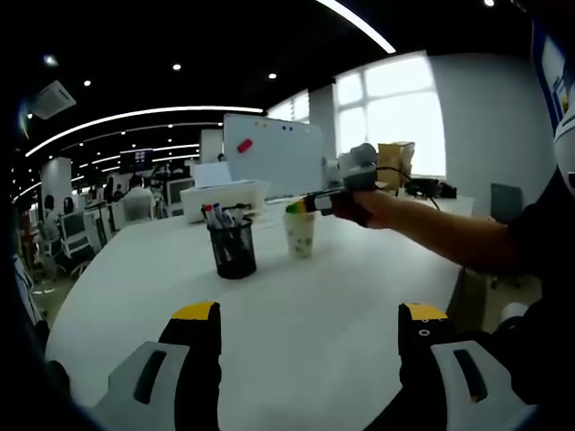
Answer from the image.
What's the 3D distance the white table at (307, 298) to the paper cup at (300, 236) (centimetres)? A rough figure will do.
15 centimetres

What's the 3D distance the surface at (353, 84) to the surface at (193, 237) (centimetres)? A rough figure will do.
314 centimetres

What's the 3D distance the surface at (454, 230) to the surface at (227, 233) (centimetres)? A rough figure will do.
38 centimetres

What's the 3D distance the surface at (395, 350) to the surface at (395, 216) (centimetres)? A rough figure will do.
21 centimetres

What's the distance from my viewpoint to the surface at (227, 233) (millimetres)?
316 millimetres

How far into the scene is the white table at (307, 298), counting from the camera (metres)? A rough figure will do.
0.27 metres

